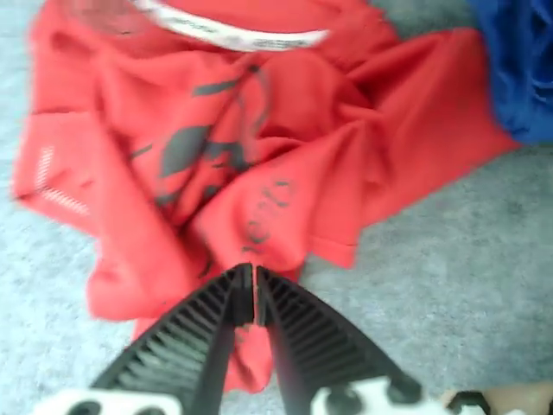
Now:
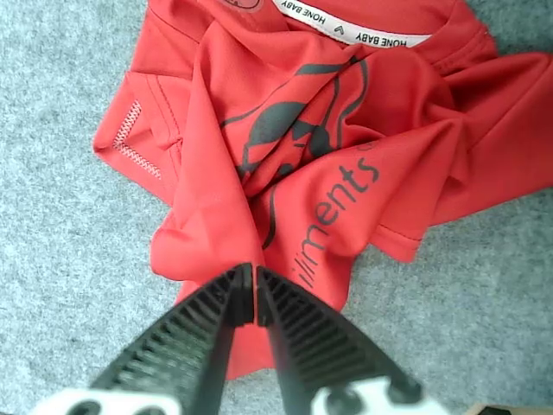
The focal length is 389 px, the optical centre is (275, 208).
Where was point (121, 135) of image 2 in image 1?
[41, 179]
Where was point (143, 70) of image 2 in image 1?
[45, 110]
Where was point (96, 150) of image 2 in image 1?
[19, 197]
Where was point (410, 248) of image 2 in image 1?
[347, 253]
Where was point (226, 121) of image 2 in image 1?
[134, 155]
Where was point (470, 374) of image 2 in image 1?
[434, 364]
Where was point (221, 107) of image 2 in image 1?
[126, 141]
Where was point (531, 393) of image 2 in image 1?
[499, 373]
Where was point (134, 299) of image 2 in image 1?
[93, 339]
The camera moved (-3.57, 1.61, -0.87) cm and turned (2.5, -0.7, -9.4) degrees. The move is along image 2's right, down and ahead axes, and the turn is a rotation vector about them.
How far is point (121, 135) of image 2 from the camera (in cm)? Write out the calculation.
Same point in image 1: (41, 179)
Lens distortion: small
With the camera's turn undone = (41, 179) rotated by (-2.5, 0.7, 9.4) degrees = (55, 159)
Shift in x = 55 - 121 = -66 px
Pixels from centre = 55 - 275 = -220 px
Depth = (focal length · move right - pixels from centre · move ahead) / shift = (389 · (-3.57) - (-220) · (-0.87)) / (-66) = (-1388.73 - 191.4) / (-66) = -1580.13 / (-66) = 23.9 cm
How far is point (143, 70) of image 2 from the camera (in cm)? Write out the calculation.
Same point in image 1: (45, 110)
Lens distortion: small
With the camera's turn undone = (45, 110) rotated by (-2.5, 0.7, 9.4) degrees = (71, 93)
Shift in x = 71 - 143 = -72 px
Pixels from centre = 71 - 275 = -204 px
Depth = (focal length · move right - pixels from centre · move ahead) / shift = (389 · (-3.57) - (-204) · (-0.87)) / (-72) = (-1388.73 - 177.48) / (-72) = -1566.21 / (-72) = 21.8 cm
